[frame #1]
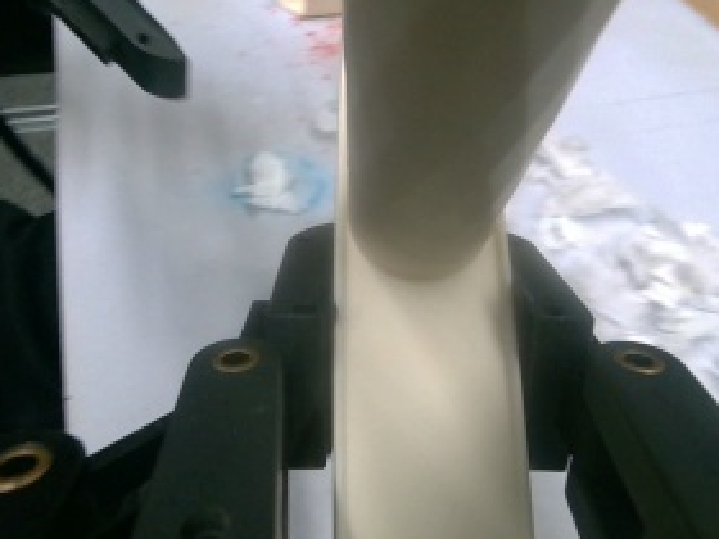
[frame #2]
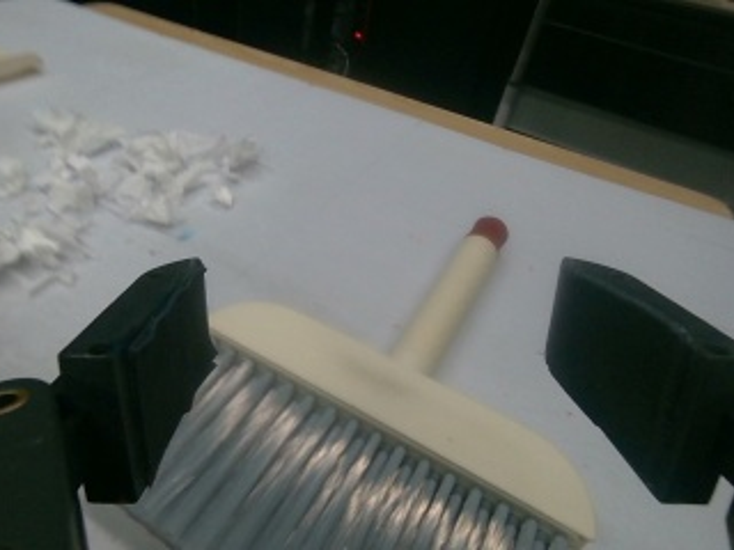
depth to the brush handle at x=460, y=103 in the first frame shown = 2.5 inches.
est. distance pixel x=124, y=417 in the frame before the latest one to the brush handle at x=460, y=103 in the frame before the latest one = 7.5 inches.
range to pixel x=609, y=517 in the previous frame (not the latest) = 2.6 inches.
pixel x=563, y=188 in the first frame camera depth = 12.3 inches.
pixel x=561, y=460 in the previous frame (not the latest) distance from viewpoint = 3.2 inches.
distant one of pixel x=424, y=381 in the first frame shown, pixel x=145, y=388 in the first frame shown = Pixel x=145, y=388 in the first frame shown.
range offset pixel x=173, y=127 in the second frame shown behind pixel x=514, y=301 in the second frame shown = 3.4 inches.
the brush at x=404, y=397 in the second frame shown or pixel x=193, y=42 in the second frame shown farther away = Pixel x=193, y=42 in the second frame shown.
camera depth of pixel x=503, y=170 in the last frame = 16.4 inches.
